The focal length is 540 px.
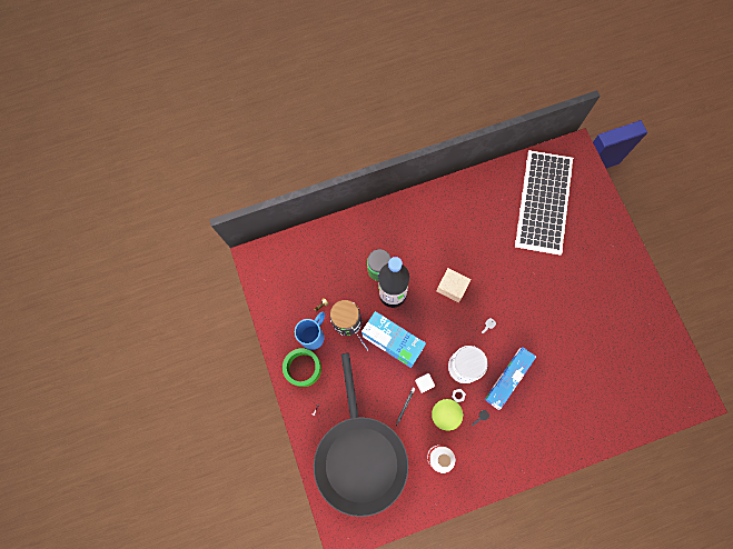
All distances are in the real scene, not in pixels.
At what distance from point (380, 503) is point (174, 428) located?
120.0 centimetres

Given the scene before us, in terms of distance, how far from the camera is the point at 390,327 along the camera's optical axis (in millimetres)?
1379

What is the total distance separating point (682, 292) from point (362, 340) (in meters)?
1.602

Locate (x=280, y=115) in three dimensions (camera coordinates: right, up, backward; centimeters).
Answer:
(-40.2, 74.8, -257.5)

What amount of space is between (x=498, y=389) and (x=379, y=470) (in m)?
0.374

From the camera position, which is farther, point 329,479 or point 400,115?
point 400,115

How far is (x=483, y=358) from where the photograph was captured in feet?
4.368

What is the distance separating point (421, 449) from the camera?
1.387 metres

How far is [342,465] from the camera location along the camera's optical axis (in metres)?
1.379

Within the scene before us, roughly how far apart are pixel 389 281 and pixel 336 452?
47.8cm

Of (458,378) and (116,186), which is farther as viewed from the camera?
(116,186)

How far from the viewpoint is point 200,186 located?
2488 mm

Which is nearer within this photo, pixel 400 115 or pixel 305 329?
pixel 305 329

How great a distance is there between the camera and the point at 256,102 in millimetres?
2596

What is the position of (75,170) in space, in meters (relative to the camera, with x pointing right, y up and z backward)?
(-1.341, 0.476, -2.527)

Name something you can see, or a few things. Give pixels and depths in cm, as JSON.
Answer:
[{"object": "bottle", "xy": [441, 458], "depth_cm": 125.4}, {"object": "mug", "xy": [310, 332], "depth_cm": 147.5}, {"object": "keyboard", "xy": [544, 202], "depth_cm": 154.4}, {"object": "pan", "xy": [359, 461], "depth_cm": 138.0}]

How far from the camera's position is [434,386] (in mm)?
1394

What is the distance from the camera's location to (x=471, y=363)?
1.329m
